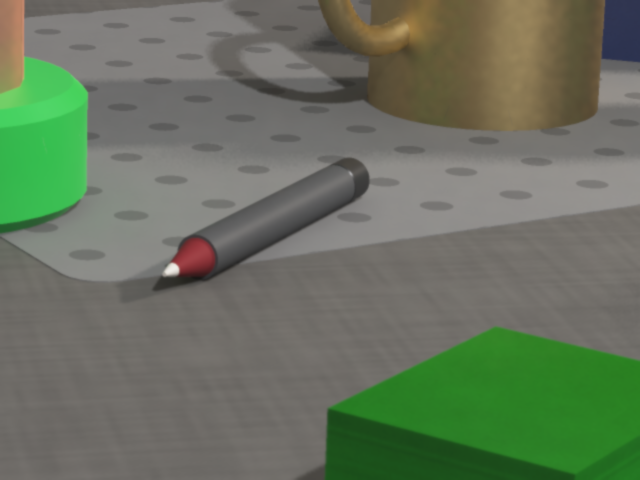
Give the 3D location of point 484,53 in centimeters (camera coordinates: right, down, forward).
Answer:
(5.3, -6.0, 84.3)

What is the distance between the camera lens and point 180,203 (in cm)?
75.6

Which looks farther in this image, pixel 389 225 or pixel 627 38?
pixel 627 38

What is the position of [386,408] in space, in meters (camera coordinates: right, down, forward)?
(0.013, 0.033, 0.515)

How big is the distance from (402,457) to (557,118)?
0.365 metres

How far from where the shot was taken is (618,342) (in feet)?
2.139

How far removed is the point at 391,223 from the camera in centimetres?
74.4

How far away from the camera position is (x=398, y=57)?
0.858 metres

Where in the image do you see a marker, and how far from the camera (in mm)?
[268, 220], 709 mm

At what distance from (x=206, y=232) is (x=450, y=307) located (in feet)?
0.220

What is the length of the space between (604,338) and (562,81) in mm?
213

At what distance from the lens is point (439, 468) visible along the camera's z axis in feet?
1.647

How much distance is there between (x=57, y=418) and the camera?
0.587 metres

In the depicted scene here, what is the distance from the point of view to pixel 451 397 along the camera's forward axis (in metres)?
0.522

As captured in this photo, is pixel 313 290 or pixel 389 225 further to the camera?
pixel 389 225

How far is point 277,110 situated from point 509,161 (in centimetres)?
9.1

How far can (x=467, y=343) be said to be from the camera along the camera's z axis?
0.554 metres

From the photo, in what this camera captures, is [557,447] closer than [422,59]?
Yes
